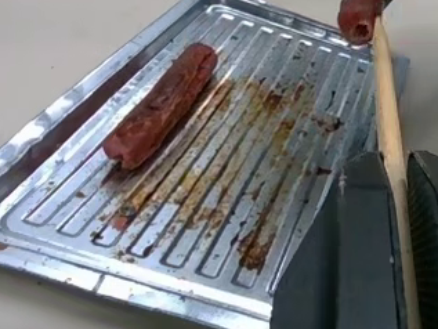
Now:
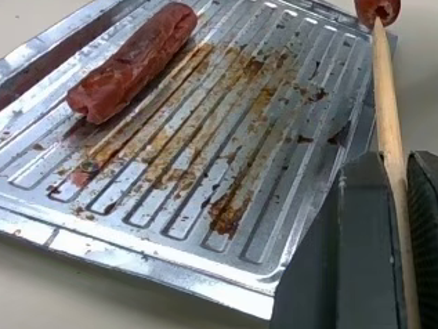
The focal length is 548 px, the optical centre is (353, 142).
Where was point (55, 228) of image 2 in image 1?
[101, 274]
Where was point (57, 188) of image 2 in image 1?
[99, 234]
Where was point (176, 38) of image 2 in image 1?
[199, 79]
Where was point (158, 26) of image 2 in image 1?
[182, 70]
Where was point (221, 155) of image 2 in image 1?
[246, 192]
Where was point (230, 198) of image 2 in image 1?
[256, 234]
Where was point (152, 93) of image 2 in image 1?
[180, 134]
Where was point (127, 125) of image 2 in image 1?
[158, 167]
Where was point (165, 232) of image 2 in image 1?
[198, 271]
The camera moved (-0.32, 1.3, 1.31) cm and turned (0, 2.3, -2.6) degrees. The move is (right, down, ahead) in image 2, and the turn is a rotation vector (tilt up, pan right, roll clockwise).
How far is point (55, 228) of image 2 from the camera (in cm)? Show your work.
Same point in image 1: (101, 274)
Lens distortion: small
Without the rotation = (101, 274) rotated by (0, -2.3, 2.6) degrees = (68, 264)
Shift in y = 264 - 228 = 36 px
Pixels from centre = 264 - 142 = 122 px
Depth = (focal length * move down - pixels from centre * move ahead) / shift = (548 * 1.3 - 122 * 1.31) / 36 = (712.4 - 159.82) / 36 = 552.58 / 36 = 15.3 cm
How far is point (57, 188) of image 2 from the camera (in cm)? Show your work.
Same point in image 1: (99, 234)
Lens distortion: small
Without the rotation = (99, 234) rotated by (0, -2.3, 2.6) degrees = (68, 223)
Shift in y = 223 - 188 = 35 px
Pixels from centre = 223 - 142 = 81 px
Depth = (focal length * move down - pixels from centre * move ahead) / shift = (548 * 1.3 - 81 * 1.31) / 35 = (712.4 - 106.11) / 35 = 606.29 / 35 = 17.3 cm
